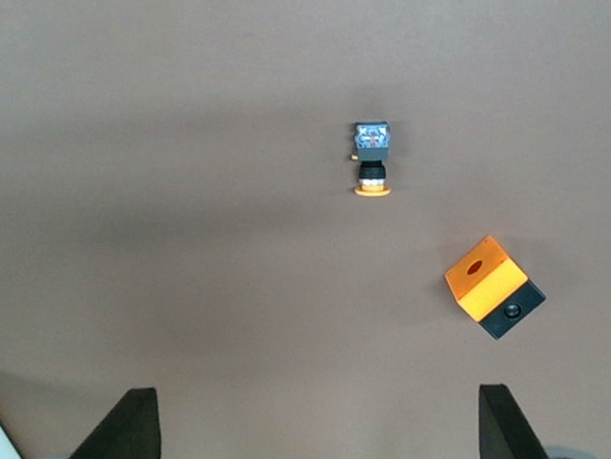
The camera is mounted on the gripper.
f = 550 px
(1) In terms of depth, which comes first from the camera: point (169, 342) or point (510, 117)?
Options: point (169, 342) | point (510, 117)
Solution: point (510, 117)
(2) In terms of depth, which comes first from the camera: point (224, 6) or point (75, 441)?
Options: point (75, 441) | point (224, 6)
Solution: point (224, 6)
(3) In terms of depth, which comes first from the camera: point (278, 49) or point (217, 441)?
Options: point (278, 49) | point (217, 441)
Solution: point (278, 49)
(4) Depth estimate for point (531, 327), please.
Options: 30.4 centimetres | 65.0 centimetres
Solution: 65.0 centimetres
